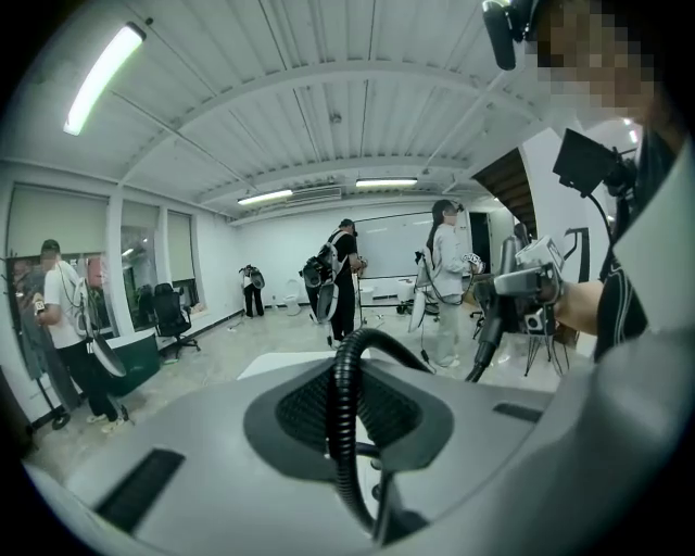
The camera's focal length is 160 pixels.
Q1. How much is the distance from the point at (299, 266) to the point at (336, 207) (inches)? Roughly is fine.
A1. Roughly 65 in in a straight line.

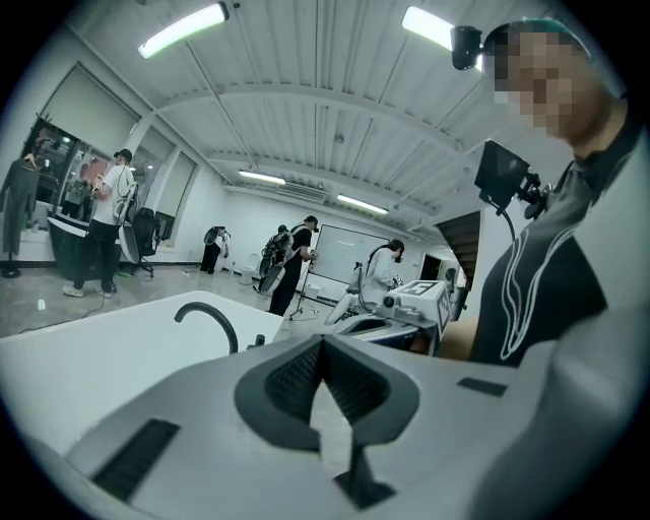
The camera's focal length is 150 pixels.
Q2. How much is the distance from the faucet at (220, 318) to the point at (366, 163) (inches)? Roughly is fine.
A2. Roughly 108 in in a straight line.

